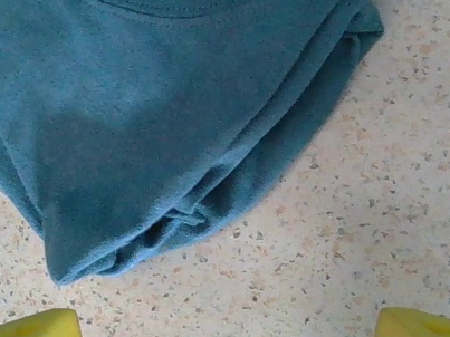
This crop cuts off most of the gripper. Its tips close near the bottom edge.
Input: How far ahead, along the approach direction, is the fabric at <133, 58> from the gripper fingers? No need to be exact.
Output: 0.11 m
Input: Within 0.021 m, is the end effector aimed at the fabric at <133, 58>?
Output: no
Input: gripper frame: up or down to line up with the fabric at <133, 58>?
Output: up
